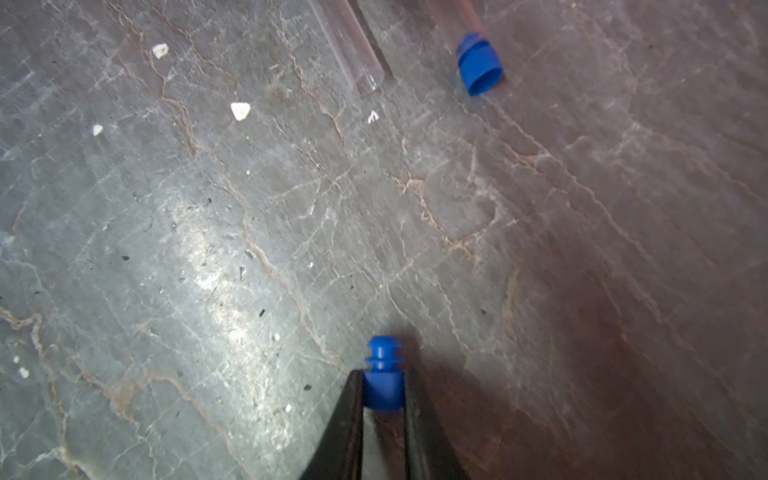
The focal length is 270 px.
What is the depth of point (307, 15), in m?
0.128
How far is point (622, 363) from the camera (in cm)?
10.6
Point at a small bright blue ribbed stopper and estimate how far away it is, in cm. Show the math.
Pixel: (383, 386)
Endpoints: (364, 373), (403, 373)
Apparent size = 403 − 364 = 39 px
Real size ≈ 1.3 cm
Depth = focal length × real size ÷ apparent size = 270 × 1.3 ÷ 39 = 9.0 cm
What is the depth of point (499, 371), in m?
0.106
